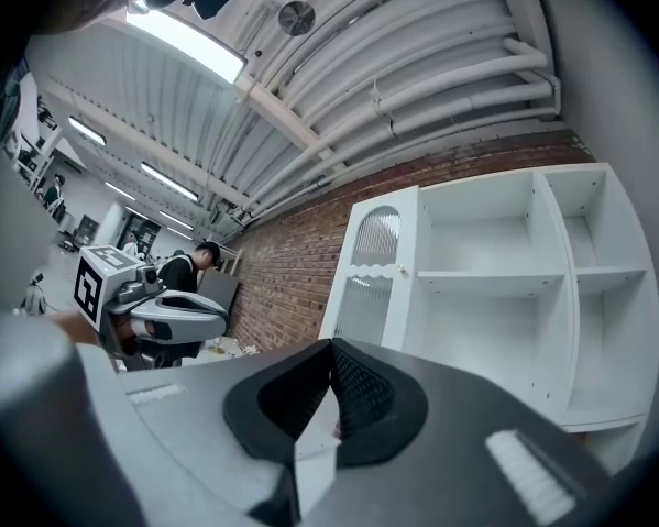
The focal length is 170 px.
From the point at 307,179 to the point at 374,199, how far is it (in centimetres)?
106.7

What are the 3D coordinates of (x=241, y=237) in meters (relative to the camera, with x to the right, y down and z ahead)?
(-2.078, -0.618, 3.665)

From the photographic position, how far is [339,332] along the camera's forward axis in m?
0.54

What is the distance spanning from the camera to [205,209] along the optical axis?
354.7 cm

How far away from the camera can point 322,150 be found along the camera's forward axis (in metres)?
1.13

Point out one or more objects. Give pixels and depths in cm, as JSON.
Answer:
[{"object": "door", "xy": [370, 274], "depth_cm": 53.0}]

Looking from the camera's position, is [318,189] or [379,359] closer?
[379,359]

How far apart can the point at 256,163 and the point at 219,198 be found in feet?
5.64

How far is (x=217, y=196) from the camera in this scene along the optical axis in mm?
2941

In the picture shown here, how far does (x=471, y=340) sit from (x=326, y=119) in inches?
69.75

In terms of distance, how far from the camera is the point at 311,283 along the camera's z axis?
123.2 cm

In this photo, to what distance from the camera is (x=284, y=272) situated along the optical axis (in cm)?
158.1

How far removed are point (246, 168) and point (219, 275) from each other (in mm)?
1584

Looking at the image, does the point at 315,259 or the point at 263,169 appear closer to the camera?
the point at 315,259

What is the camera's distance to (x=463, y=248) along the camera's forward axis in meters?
0.54

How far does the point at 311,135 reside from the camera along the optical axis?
4.189 feet

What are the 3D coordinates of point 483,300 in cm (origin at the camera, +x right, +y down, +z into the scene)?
(52.1, 13.0, 43.6)

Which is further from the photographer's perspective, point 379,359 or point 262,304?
point 262,304
